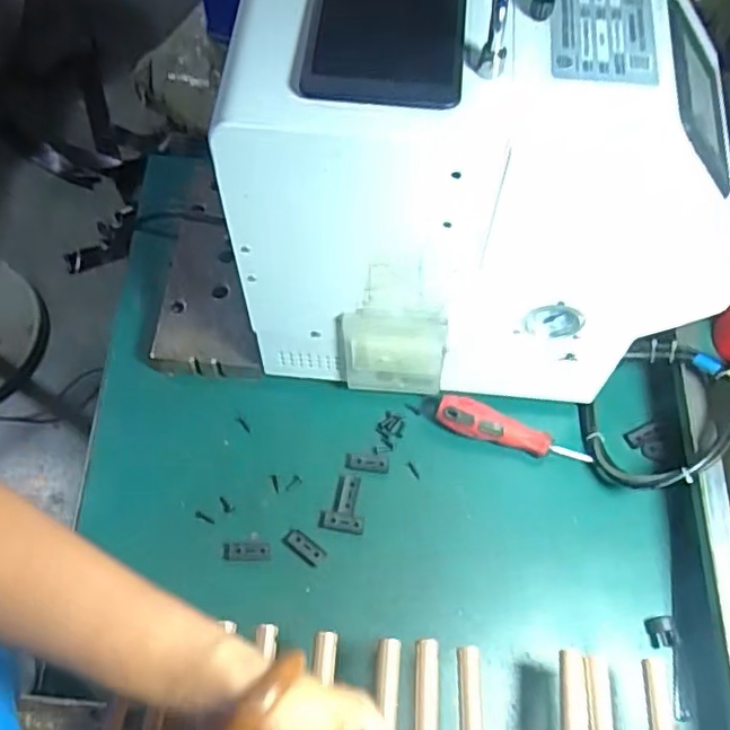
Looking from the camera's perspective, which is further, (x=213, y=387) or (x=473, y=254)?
(x=213, y=387)

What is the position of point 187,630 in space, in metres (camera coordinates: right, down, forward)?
(-0.097, 0.144, 0.349)

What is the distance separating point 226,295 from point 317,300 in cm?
17.5

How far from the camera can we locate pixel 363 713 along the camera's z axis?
1.157ft

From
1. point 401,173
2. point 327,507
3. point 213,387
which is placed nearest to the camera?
point 401,173

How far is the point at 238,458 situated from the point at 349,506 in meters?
0.114

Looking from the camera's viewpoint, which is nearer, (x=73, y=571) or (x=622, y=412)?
(x=73, y=571)

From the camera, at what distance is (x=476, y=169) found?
40.6cm

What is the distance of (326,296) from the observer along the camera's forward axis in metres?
0.516

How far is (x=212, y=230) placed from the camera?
711 mm

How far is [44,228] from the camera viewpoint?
6.388 ft

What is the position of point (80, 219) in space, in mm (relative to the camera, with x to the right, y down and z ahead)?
(-776, -383, 1938)

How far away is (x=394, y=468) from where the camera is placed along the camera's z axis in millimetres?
596

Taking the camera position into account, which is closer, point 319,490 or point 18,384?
point 319,490

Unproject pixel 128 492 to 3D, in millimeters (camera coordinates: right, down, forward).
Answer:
(-211, 114, 590)

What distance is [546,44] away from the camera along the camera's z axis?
16.87 inches

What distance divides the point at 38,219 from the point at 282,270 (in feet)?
5.773

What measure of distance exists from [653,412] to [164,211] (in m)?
0.518

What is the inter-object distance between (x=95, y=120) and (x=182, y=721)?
2070 millimetres

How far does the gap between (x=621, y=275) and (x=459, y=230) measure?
0.415ft

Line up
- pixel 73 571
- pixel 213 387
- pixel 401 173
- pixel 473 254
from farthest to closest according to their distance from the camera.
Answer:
pixel 213 387 > pixel 473 254 > pixel 401 173 > pixel 73 571

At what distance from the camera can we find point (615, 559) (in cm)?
56.0

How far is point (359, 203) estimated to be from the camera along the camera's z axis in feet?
1.427
